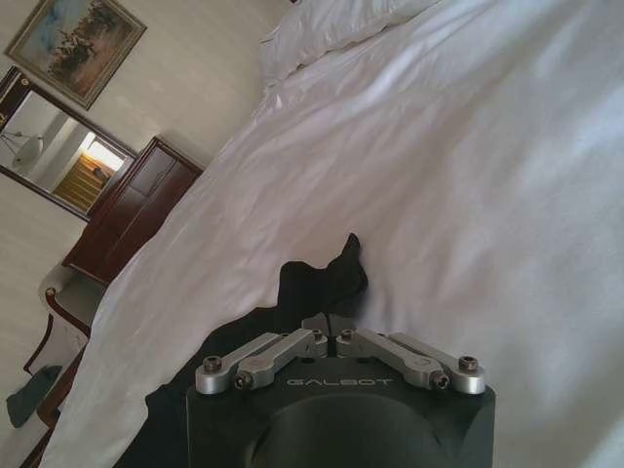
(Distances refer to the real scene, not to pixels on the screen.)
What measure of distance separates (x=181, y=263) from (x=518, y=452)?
702 millimetres

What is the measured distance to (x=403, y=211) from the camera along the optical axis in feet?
0.982

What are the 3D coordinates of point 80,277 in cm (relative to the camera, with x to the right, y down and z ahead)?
(-175.0, 31.1, 292.1)

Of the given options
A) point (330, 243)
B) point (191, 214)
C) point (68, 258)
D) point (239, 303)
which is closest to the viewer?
point (330, 243)

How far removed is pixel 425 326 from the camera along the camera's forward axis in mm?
218

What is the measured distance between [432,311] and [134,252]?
9.680ft

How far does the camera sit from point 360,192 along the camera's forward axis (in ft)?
1.262

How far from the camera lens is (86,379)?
0.844 m

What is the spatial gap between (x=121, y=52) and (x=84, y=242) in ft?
4.769

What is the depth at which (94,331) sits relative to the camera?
3.999ft

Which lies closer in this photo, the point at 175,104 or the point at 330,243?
the point at 330,243

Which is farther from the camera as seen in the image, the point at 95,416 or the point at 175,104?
the point at 175,104

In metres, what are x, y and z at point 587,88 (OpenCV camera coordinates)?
(0.154, -0.082, 0.210)

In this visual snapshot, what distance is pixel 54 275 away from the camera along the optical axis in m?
2.616

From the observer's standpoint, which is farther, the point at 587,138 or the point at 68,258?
the point at 68,258

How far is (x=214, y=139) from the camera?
10.644 ft

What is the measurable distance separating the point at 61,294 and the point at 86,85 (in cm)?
155.9

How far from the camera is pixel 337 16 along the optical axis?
703 millimetres

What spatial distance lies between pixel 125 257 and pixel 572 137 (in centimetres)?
303.5

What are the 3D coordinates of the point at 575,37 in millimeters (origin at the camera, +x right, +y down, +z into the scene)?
(168, -126, 240)

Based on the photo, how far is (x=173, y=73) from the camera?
301.6 cm

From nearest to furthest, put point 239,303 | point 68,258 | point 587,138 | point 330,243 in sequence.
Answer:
point 587,138 < point 330,243 < point 239,303 < point 68,258

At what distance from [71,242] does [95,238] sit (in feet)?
1.812
